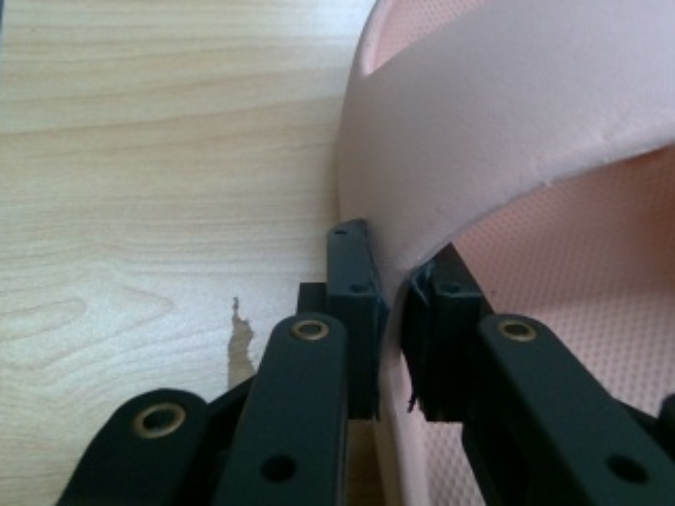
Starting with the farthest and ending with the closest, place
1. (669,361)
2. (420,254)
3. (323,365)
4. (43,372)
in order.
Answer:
1. (669,361)
2. (43,372)
3. (420,254)
4. (323,365)

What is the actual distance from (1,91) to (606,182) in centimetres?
22.7

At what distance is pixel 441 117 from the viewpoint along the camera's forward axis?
9.1cm

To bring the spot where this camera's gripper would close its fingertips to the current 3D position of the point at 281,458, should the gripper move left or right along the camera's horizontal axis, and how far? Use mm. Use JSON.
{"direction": "left", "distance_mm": 16}

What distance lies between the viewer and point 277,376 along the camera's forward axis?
0.06 metres

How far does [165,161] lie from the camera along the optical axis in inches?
6.20

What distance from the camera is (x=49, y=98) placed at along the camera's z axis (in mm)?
157

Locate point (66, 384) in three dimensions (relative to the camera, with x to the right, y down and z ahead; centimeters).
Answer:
(-7.7, 3.7, 12.9)

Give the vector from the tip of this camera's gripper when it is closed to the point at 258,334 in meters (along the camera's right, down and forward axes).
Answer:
(-0.035, 0.023, 0.032)

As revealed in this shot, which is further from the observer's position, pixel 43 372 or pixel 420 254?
pixel 43 372

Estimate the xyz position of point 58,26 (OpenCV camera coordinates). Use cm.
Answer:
(-10.3, -8.4, 16.7)

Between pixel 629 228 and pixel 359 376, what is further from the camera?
pixel 629 228

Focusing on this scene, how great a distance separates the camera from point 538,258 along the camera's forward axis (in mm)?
169

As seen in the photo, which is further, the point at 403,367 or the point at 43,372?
the point at 43,372

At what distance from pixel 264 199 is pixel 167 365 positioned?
6.3 cm

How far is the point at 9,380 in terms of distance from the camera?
12.7 centimetres

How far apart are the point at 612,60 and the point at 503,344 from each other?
54mm

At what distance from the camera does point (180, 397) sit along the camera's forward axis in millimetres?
64

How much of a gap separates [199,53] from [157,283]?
0.09 meters

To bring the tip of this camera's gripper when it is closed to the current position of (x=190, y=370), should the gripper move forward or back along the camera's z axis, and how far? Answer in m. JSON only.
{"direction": "forward", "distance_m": 0.025}

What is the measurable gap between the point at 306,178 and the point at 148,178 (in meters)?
0.05

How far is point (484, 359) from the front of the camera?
2.86 inches

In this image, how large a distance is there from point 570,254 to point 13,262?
0.19 m

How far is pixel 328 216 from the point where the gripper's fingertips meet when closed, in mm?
54

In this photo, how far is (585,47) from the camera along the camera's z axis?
8.3cm

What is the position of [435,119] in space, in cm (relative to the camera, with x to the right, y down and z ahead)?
(2.0, -2.7, 9.2)

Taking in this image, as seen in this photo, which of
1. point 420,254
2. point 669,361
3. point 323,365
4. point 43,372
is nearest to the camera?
point 323,365
